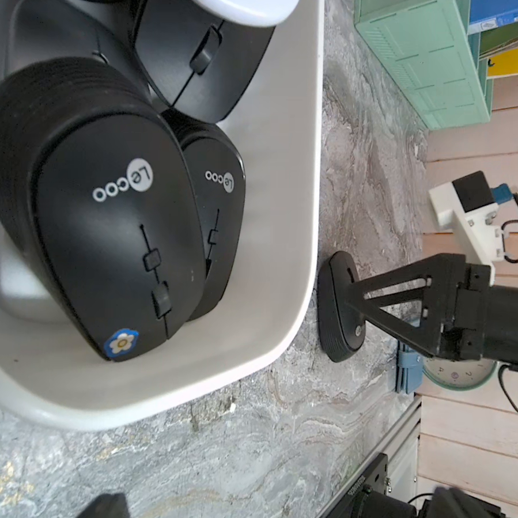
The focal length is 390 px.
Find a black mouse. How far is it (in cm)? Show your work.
Pixel: (83, 173)
Endpoints: (23, 253), (177, 145)
Apparent size = √((177 - 23)² + (253 - 145)²) = 188 px
True size ≈ 5.6 cm
Depth = focal length × true size / apparent size = 390 × 5.6 / 188 = 11.6 cm
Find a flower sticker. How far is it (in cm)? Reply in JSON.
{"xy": [121, 344], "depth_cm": 14.1}
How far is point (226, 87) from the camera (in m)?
0.17
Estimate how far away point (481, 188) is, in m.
0.30
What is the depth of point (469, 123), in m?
0.58
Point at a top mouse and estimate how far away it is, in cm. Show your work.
Pixel: (198, 53)
Endpoints: (132, 12), (249, 83)
Apparent size = √((249 - 132)² + (83 - 12)²) = 137 px
True size ≈ 5.5 cm
Depth = focal length × true size / apparent size = 390 × 5.5 / 137 = 15.7 cm
